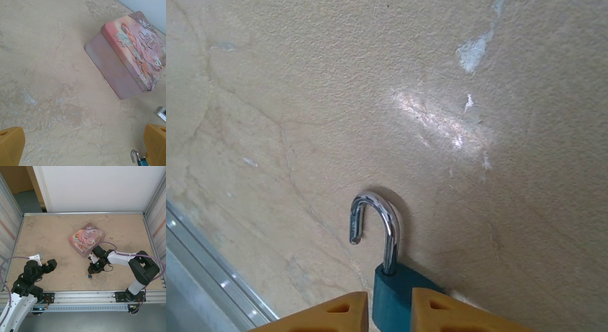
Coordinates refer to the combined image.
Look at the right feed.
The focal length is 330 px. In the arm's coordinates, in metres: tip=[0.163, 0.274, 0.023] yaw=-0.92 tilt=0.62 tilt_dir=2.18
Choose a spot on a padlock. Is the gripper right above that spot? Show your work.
Padlock: pixel (403, 295)
Going straight down, the gripper lands at: (405, 290)
Gap right in the image ≈ 0.000 m
Gap up in the image ≈ -0.001 m
Image right, in the arm's axes = (cos(yaw), sin(yaw)) = (cos(-0.92), sin(-0.92)) = (0.606, -0.796)
Image up, in the arm's axes = (-sin(yaw), cos(yaw)) = (0.796, 0.606)
Move = gap right × image right + gap up × image up = 0.000 × (0.606, -0.796) + (-0.001) × (0.796, 0.606) = (-0.001, -0.001) m
Goal = tip + move = (0.163, 0.274) + (-0.001, -0.001) = (0.162, 0.273) m
Distance to move = √((-0.001)² + (-0.001)²) = 0.001 m
Lined up (within 0.02 m)? 0.001 < 0.02, so yes
